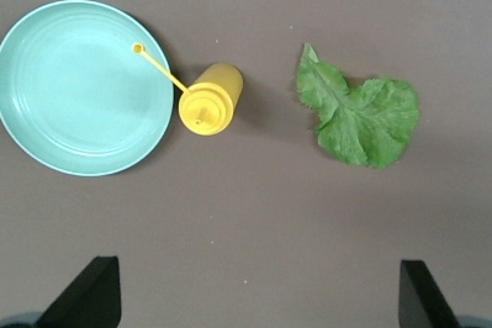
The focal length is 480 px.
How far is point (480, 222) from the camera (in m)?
0.598
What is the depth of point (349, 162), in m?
0.562
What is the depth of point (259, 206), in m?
0.586
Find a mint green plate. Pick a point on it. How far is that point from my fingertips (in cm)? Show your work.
Where the fingertips would meet: at (263, 270), depth ≈ 16.4 cm
Mint green plate: at (83, 101), depth ≈ 54.8 cm
Ahead = object depth - fingertip depth = 54.8 - 16.4 = 38.4 cm
Right of the fingertips ≈ -23.3 cm
Down from the fingertips ≈ -5.4 cm
Straight-line distance = √(ahead² + right² + down²) = √(38.4² + (-23.3)² + (-5.4)²) = 45.2 cm
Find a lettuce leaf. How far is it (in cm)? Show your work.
Location: (370, 118)
Opposite edges: (298, 92), (411, 136)
Apparent span = √((411 - 298)² + (136 - 92)²) = 121 px
Physical span ≈ 14.3 cm
Depth = focal length × physical span / apparent span = 480 × 14.3 / 121 = 56.7 cm
